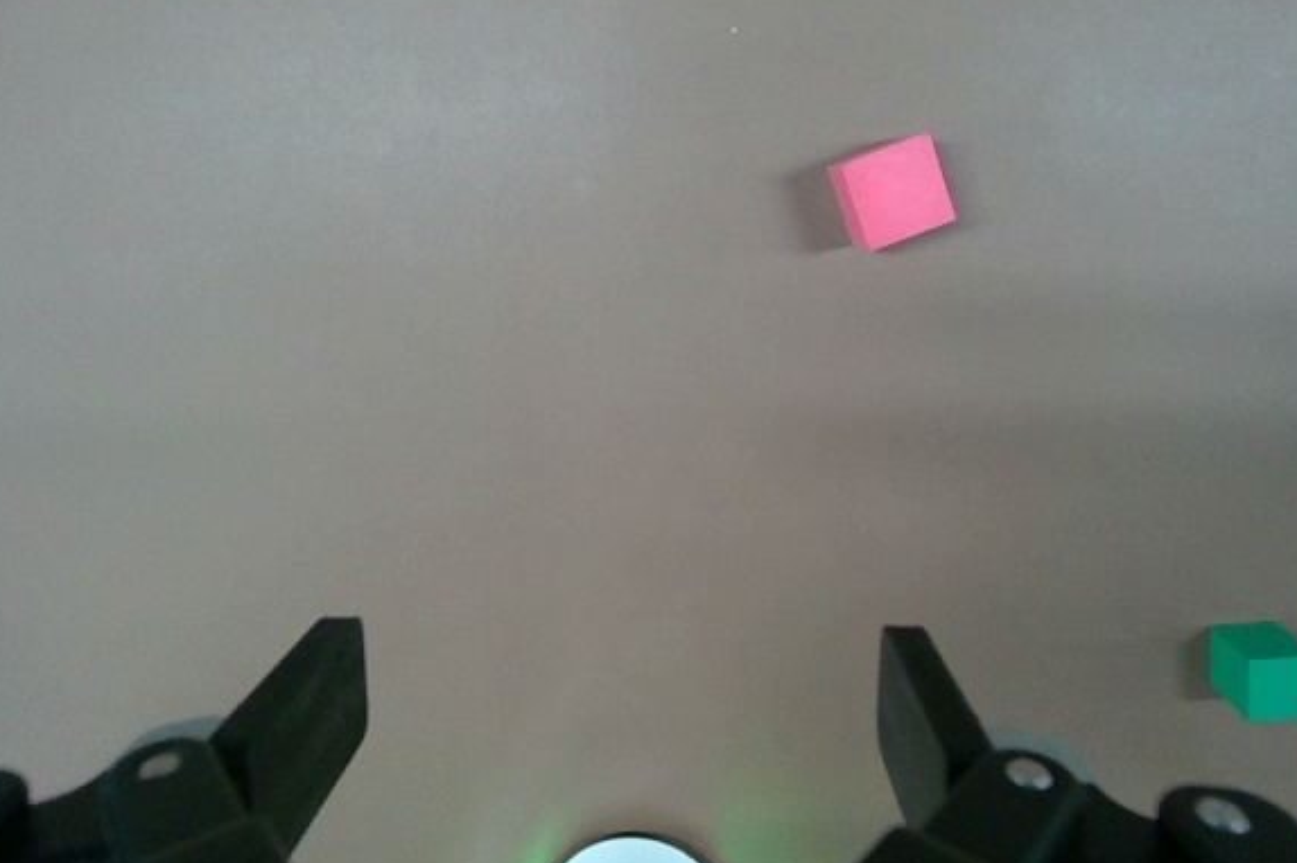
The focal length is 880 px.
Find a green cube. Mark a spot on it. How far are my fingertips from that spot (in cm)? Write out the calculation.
Where the fingertips would meet: pixel (623, 675), depth: about 16.4 cm
Green cube: pixel (1264, 672), depth: about 62.3 cm
Forward = object depth - fingertip depth = 62.3 - 16.4 = 45.9 cm
Right of the fingertips: about 43.1 cm
Down from the fingertips: about 17.3 cm
Distance = sqrt(forward^2 + right^2 + down^2) = sqrt(45.9^2 + 43.1^2 + 17.3^2) = 65.3 cm
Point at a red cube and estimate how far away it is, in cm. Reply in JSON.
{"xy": [893, 193], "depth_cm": 56.0}
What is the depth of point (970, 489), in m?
0.654
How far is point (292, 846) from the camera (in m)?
0.145
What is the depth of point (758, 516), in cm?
66.3
